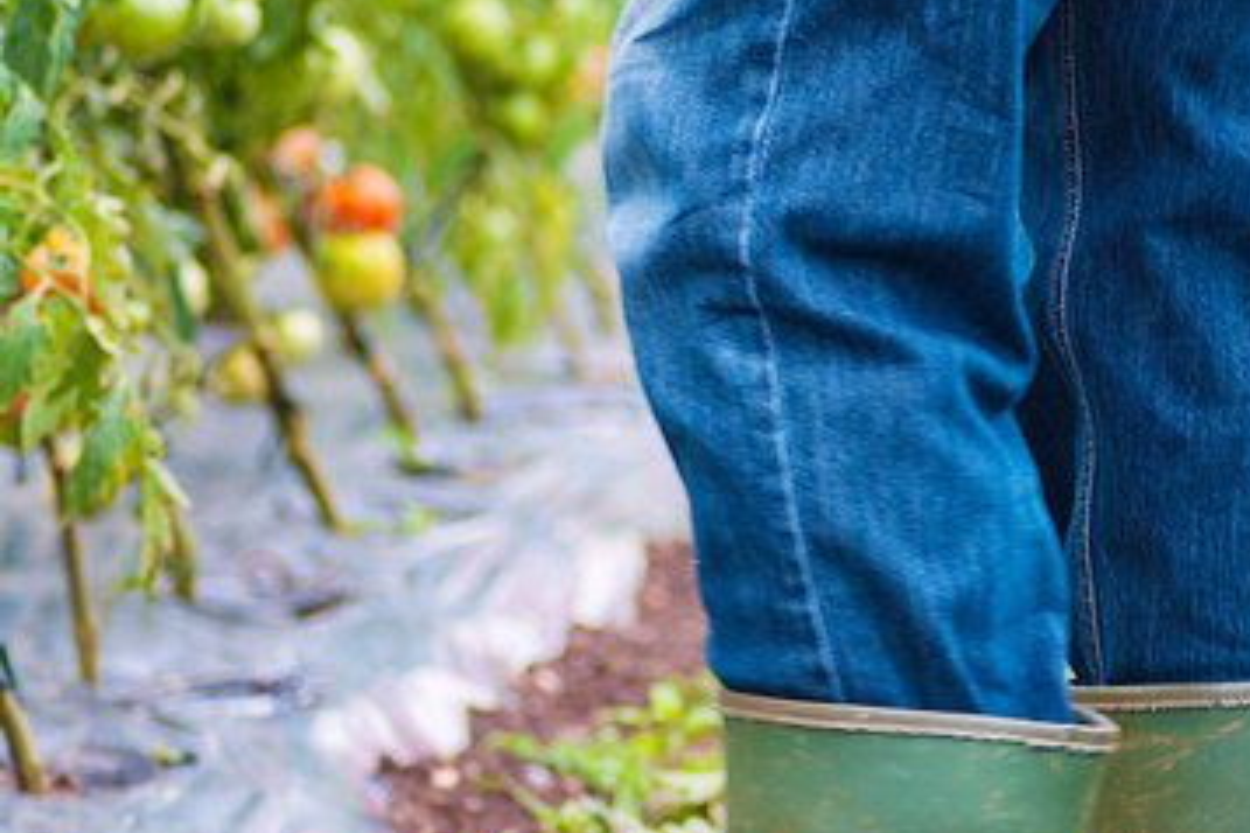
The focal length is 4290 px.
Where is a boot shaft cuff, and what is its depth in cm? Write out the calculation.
Pixel: (922, 722)
Edges: (719, 708), (1118, 736)
Span in pixels = √((1118 − 719)² + (736 − 708)²) = 400 px
Actual span ≈ 17.4 cm
Distance from the camera = focal length × actual span ÷ span in pixels = 4290 × 17.4 ÷ 400 = 186.6 cm
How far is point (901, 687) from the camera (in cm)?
184.1
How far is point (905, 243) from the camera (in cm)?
182.8
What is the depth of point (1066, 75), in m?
2.016
